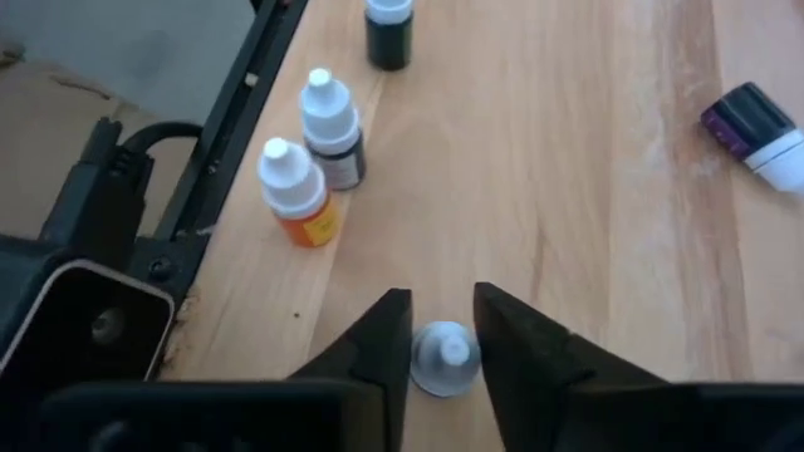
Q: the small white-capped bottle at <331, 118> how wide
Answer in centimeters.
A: 1.6 centimetres
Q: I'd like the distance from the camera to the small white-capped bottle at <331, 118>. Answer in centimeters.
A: 11.4 centimetres
